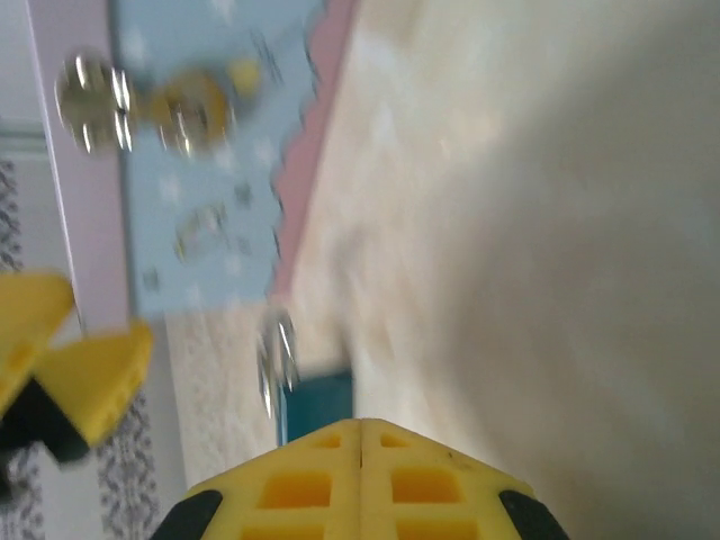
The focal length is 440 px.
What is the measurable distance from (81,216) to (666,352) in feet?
0.457

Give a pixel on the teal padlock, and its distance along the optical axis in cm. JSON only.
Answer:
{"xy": [315, 399], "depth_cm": 13.6}

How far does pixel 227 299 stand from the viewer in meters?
0.172

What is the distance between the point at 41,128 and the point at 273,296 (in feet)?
2.105

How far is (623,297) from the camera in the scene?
0.065 meters

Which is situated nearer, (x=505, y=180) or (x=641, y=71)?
(x=641, y=71)

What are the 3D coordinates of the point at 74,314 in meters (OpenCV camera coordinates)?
(-0.104, 0.014, 0.160)

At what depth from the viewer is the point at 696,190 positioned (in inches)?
2.19

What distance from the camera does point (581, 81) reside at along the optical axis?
67 mm

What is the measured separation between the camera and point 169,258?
146mm

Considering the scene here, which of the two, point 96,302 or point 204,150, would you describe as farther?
point 96,302

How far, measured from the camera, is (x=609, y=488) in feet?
0.229

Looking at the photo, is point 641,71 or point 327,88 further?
point 327,88

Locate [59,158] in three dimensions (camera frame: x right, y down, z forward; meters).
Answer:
(-0.077, -0.030, 0.112)

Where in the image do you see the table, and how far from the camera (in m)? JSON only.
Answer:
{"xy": [540, 225], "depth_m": 0.076}

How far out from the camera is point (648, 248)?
0.061 meters

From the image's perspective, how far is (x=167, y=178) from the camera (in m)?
0.127

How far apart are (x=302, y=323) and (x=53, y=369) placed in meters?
0.147
